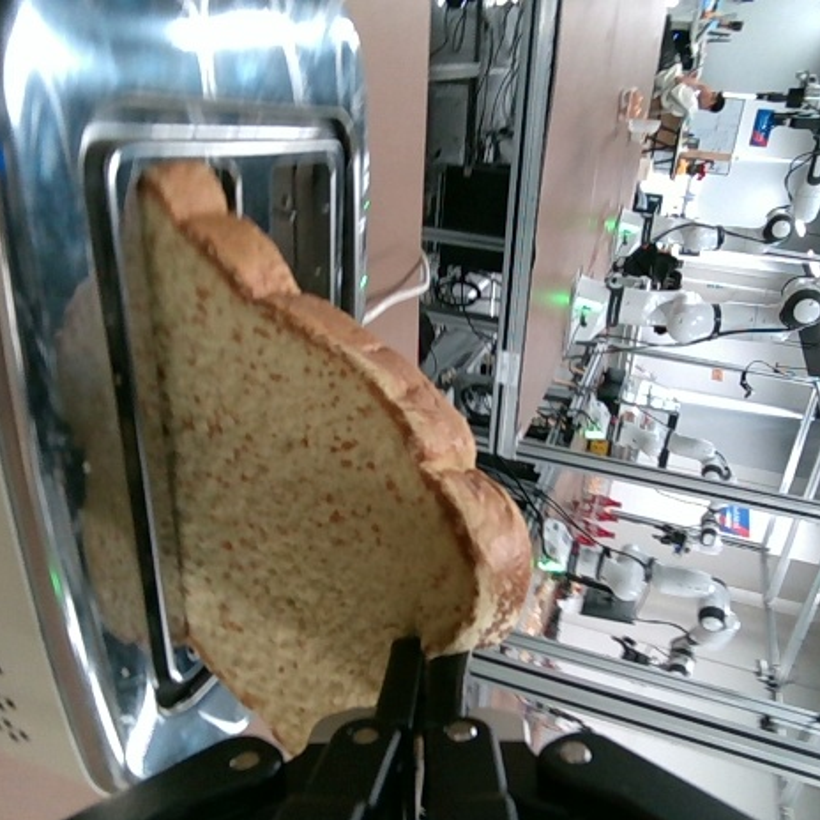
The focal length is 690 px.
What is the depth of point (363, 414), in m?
0.146
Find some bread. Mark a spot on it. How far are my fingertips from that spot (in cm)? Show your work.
Where the fingertips would meet: pixel (429, 675), depth ≈ 16.4 cm
Bread: pixel (341, 525), depth ≈ 15.7 cm
Forward = object depth - fingertip depth = 15.7 - 16.4 = -0.7 cm
Right of the fingertips ≈ -1.9 cm
Down from the fingertips ≈ -3.7 cm
Total distance = √(forward² + right² + down²) = √((-0.7)² + (-1.9)² + (-3.7)²) = 4.2 cm
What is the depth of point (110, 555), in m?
0.162
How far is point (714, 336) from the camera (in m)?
1.948
